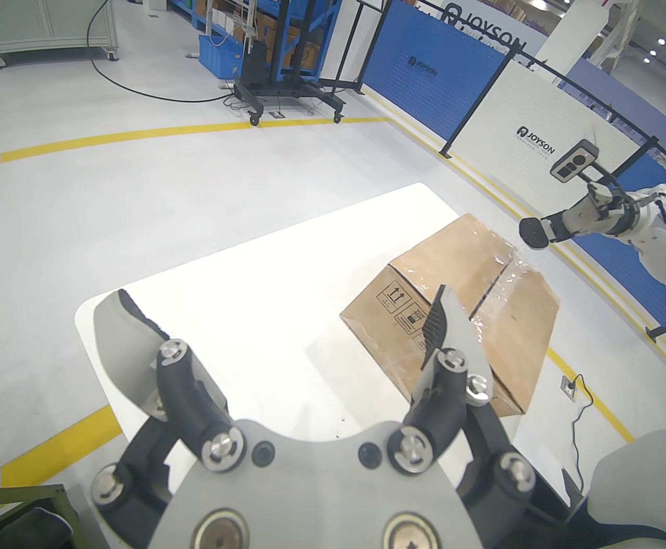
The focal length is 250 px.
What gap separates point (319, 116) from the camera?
2.412 metres

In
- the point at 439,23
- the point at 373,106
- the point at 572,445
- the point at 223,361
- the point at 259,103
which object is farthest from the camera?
the point at 373,106

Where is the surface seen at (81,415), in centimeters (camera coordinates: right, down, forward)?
(-71.6, 41.2, 69.7)

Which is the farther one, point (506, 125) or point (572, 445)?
point (506, 125)

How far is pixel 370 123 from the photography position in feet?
8.953

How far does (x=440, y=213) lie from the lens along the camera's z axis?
2.638ft

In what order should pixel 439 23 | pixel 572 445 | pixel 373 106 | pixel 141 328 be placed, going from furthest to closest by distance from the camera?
pixel 373 106
pixel 439 23
pixel 572 445
pixel 141 328

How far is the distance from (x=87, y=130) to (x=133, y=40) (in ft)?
5.918

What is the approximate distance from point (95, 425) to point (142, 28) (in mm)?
3886

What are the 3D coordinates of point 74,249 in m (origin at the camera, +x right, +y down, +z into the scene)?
(-0.995, -0.121, 0.959)

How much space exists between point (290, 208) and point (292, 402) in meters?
1.299

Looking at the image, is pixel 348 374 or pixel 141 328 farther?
pixel 348 374

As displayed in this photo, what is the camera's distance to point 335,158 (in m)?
2.030

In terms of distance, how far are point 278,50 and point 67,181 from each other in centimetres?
187.5

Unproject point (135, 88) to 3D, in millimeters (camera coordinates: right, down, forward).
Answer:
(-1362, -1426, 1729)

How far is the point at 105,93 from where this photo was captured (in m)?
1.595

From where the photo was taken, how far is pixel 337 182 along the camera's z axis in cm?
182.7

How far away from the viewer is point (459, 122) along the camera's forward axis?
2672mm

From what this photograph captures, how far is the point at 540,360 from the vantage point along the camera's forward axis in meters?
0.329

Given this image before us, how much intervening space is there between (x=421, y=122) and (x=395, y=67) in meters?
0.722

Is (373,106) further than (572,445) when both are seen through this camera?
Yes

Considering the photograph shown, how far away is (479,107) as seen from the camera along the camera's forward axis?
246.3cm

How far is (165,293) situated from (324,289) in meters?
0.267
